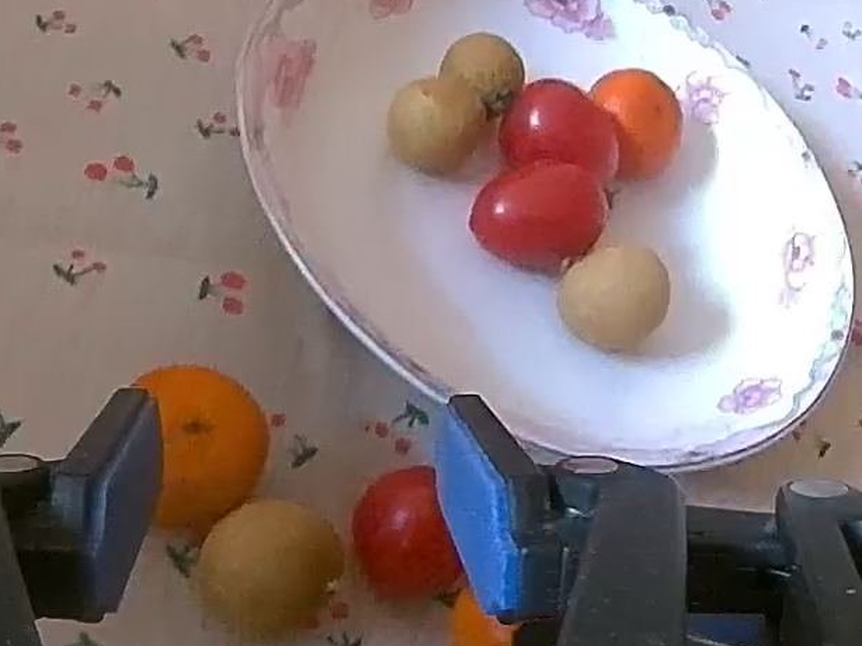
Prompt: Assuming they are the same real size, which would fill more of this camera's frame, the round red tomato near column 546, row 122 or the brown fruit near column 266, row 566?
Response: the brown fruit

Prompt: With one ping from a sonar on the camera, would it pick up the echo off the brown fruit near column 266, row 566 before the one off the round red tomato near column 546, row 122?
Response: yes

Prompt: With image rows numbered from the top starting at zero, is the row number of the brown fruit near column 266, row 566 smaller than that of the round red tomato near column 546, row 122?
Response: no

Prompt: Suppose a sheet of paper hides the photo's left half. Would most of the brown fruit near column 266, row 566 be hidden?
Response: yes

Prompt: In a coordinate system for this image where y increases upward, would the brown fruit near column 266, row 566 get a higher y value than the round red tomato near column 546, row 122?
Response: no

